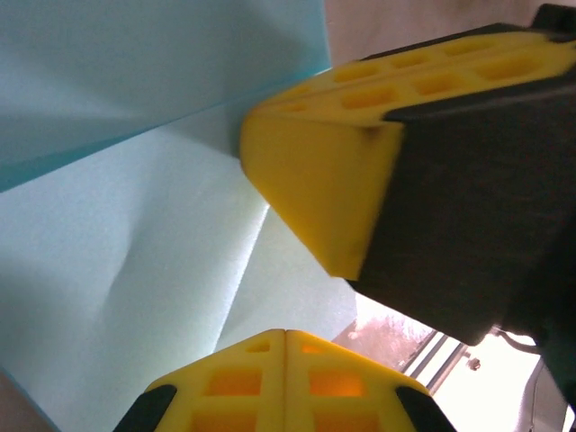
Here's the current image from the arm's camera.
Q: camera to the surface at [512, 223] distance pls
A. 0.140 meters B. 0.059 meters C. 0.038 meters D. 0.091 meters
A: B
Q: I'm trying to figure out if the surface at [197, 391] or the surface at [251, 298] is closer to the camera. Which?
A. the surface at [251, 298] B. the surface at [197, 391]
A: B
Q: Give me the depth of the surface at [131, 274].
A. 0.613 meters B. 0.156 meters C. 0.310 meters D. 0.079 meters
A: D
Q: Length of the straight line joining the surface at [209, 317] and the surface at [131, 274]?
A. 0.271 meters B. 0.125 meters C. 0.027 meters D. 0.058 meters
A: C
Q: How far is the surface at [209, 317] from where the picture was taken?
A. 0.341 meters B. 0.181 meters C. 0.097 meters D. 0.051 meters
A: C
